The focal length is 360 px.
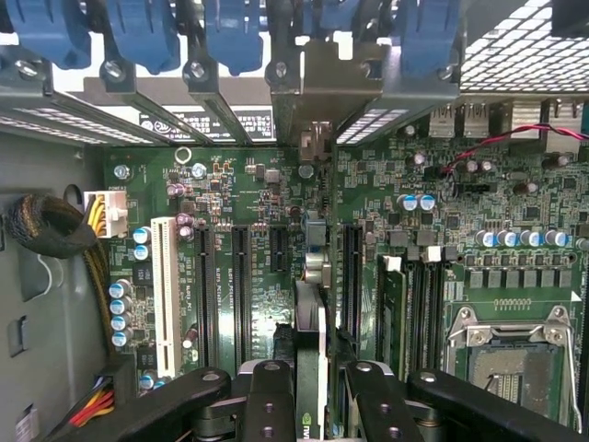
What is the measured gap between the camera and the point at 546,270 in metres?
0.202

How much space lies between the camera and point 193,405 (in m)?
0.087

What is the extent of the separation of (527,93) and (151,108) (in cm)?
16.1

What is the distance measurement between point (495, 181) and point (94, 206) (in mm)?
211

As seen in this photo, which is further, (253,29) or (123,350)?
(123,350)

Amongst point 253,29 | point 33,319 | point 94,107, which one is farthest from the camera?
point 33,319

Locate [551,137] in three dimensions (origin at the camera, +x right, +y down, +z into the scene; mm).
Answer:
(123, -42, 171)

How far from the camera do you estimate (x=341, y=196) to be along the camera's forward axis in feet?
0.660

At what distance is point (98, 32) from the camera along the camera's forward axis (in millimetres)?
83

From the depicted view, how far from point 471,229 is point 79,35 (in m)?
0.199

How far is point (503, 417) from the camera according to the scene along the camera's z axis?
8.1 centimetres

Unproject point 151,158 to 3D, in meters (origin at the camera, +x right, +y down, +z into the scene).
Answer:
(-0.077, -0.036, 0.196)

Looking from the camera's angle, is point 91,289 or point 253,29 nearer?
point 253,29

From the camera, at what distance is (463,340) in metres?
0.210

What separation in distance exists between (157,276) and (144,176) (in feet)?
0.180

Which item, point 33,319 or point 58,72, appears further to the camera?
point 33,319

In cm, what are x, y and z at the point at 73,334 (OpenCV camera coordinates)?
(-11.0, 5.4, 17.8)

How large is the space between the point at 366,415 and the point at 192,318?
0.145m

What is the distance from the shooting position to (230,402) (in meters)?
0.091

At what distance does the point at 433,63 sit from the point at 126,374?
0.203 meters

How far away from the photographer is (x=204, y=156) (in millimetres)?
197

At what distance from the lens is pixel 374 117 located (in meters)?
0.114

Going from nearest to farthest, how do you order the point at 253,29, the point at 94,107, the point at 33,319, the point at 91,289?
the point at 253,29
the point at 94,107
the point at 33,319
the point at 91,289
